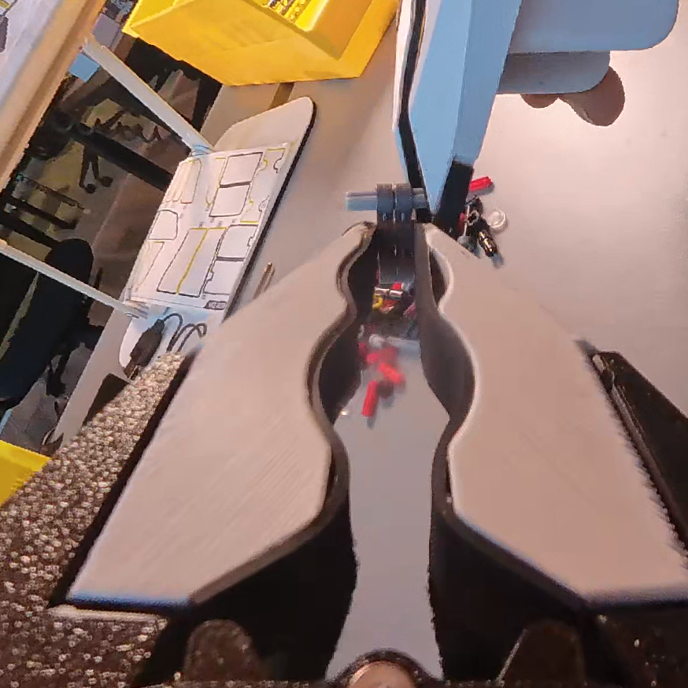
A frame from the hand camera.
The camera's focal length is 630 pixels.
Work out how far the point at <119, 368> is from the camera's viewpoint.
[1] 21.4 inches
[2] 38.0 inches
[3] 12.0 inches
1
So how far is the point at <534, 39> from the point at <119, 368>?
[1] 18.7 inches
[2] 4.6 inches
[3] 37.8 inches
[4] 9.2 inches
1
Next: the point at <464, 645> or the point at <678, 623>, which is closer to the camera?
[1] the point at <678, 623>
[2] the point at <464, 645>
1
